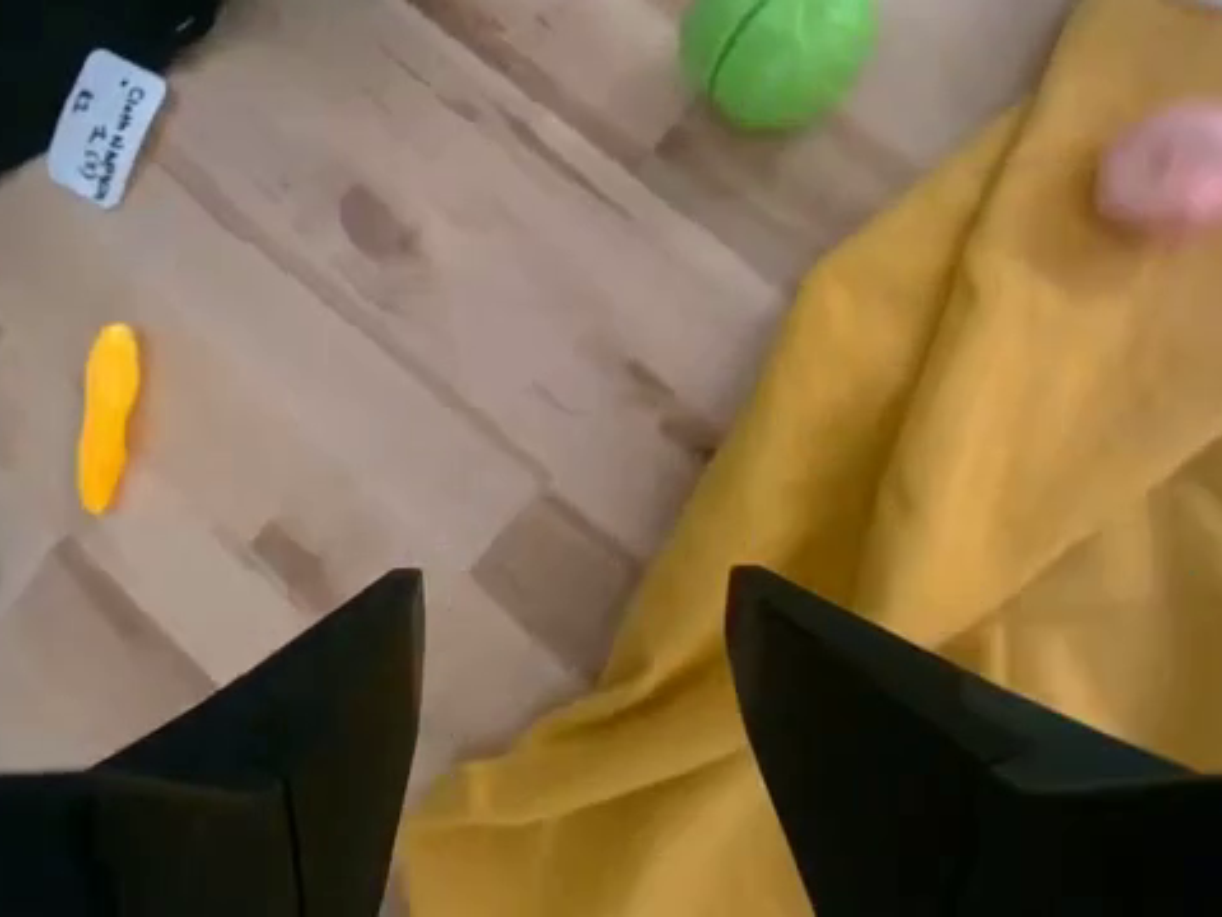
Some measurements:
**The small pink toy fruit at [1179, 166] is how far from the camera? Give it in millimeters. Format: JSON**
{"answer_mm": 199}

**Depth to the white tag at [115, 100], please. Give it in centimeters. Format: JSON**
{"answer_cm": 29}

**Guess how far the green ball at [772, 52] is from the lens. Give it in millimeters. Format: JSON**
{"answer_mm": 220}

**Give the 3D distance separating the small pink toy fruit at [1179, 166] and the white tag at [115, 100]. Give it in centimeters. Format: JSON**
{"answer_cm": 32}

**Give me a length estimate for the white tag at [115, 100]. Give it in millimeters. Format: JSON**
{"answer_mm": 50}

